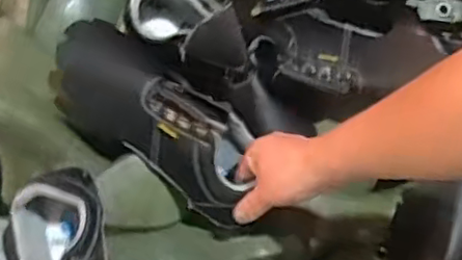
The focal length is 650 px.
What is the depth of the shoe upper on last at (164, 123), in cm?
74.3
